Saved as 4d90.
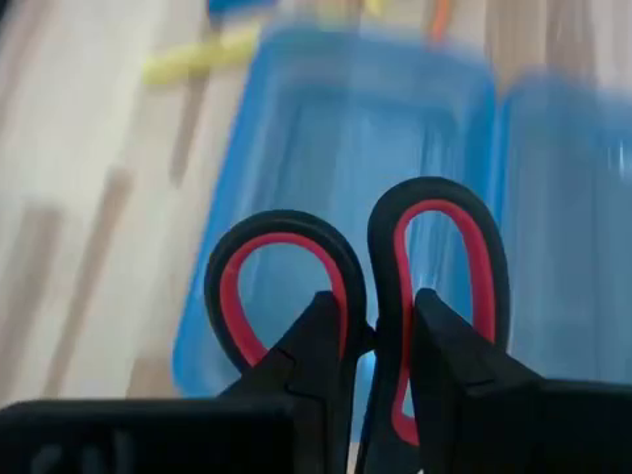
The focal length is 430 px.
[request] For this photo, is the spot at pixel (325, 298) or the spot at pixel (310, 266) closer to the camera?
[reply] the spot at pixel (325, 298)
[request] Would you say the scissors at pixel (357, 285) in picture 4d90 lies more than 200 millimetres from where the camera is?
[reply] nope
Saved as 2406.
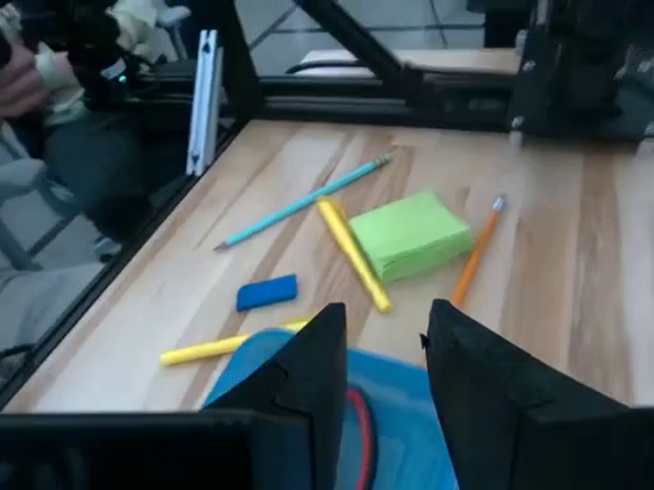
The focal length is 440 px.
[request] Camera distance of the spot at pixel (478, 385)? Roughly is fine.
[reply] 70 millimetres
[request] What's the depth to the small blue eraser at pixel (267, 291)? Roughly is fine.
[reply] 350 millimetres
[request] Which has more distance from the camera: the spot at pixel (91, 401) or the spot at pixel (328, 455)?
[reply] the spot at pixel (91, 401)
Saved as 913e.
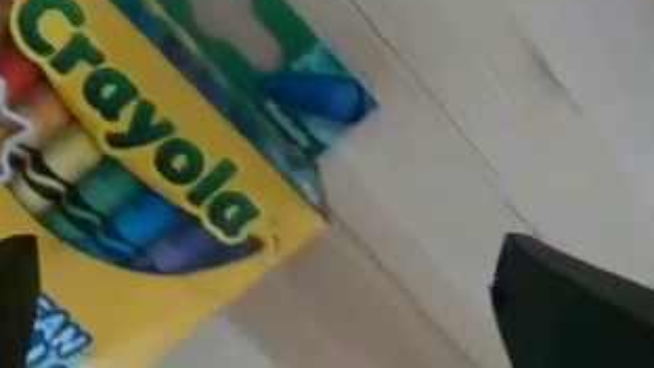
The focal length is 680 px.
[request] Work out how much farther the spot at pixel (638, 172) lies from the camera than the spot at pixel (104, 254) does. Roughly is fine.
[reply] 50 millimetres
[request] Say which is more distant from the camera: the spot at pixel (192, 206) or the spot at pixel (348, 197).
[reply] the spot at pixel (348, 197)
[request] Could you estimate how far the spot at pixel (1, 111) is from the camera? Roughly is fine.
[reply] 102 millimetres
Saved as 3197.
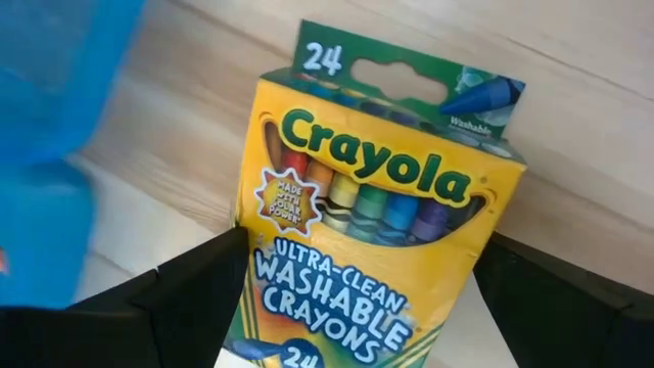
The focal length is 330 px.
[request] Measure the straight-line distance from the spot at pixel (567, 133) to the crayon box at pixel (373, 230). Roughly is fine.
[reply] 70 millimetres
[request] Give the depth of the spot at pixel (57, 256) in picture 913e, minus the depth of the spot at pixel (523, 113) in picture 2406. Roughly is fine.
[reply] -308 millimetres
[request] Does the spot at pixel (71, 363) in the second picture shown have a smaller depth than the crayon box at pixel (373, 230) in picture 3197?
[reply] nope
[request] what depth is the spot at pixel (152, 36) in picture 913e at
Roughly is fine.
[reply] 107 millimetres
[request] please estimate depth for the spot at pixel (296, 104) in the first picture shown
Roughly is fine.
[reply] 283 millimetres
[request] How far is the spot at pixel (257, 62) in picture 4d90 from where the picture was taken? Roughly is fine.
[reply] 252 millimetres
